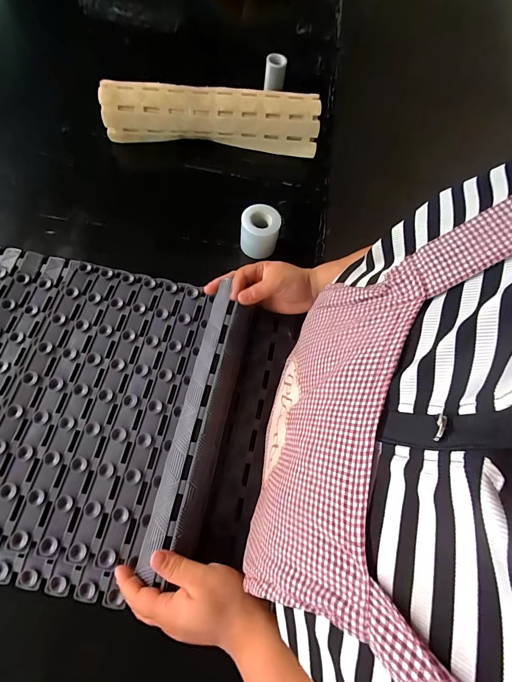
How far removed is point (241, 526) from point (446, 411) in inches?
12.96

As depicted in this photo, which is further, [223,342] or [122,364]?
[223,342]

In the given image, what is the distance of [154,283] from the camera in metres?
0.53

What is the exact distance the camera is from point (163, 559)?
330 millimetres

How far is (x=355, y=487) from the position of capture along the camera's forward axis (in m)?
0.19

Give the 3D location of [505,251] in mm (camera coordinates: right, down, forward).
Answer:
(145, -52, 189)

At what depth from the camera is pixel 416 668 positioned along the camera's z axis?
0.466 feet

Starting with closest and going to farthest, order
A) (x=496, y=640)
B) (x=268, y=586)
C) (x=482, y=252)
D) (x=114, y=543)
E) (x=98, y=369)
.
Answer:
(x=496, y=640) → (x=482, y=252) → (x=268, y=586) → (x=98, y=369) → (x=114, y=543)

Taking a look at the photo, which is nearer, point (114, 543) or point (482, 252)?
point (482, 252)

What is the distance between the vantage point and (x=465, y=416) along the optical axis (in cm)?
16.0

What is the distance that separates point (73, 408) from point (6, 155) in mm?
619

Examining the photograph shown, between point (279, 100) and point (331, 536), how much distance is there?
73.4 cm

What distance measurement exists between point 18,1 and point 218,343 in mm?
1123

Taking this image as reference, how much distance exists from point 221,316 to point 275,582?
0.32 m

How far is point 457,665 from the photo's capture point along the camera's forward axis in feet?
0.44

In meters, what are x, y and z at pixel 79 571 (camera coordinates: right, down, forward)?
(-0.215, 0.281, 0.392)

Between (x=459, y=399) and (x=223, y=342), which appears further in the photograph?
(x=223, y=342)

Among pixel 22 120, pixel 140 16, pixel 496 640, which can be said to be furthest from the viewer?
pixel 140 16

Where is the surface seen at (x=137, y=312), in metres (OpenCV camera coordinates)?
(-0.184, -0.044, 0.506)

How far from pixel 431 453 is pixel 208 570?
271 mm

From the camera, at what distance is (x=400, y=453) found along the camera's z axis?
184 mm

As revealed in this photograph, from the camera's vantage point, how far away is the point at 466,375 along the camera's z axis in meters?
0.17

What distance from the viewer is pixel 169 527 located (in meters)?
0.36
